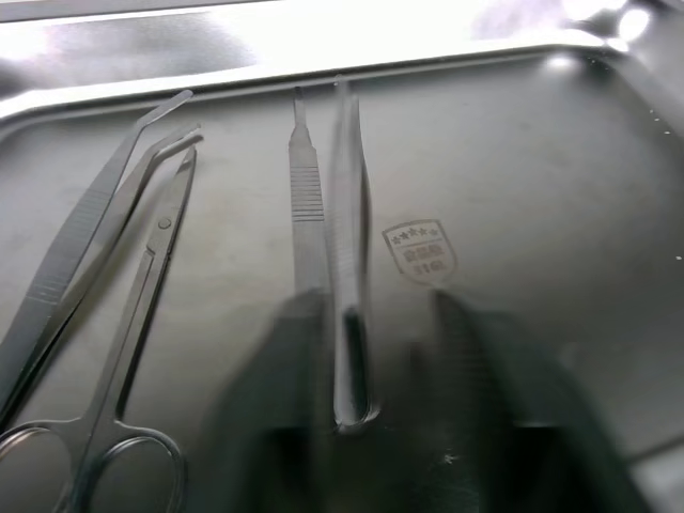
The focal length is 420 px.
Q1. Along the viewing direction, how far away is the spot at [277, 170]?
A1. I'd say 13.6 cm.

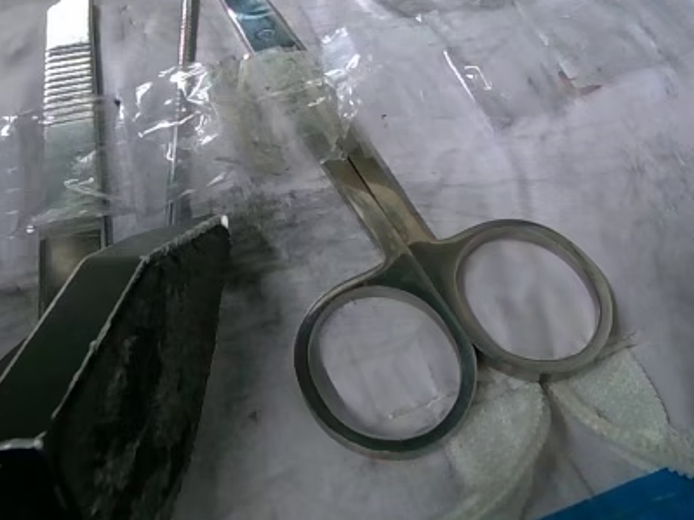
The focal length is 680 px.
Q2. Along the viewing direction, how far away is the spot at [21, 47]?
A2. I'd say 13.5 cm.

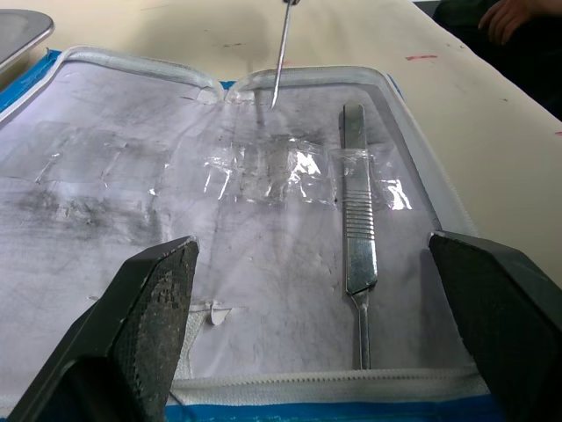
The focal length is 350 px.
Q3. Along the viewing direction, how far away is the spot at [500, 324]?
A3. I'd say 6.8 cm.

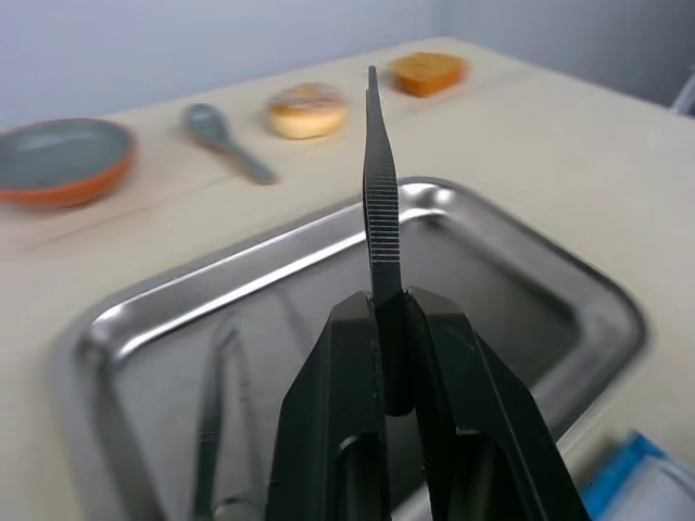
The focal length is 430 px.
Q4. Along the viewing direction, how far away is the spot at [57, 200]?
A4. I'd say 33.5 cm.

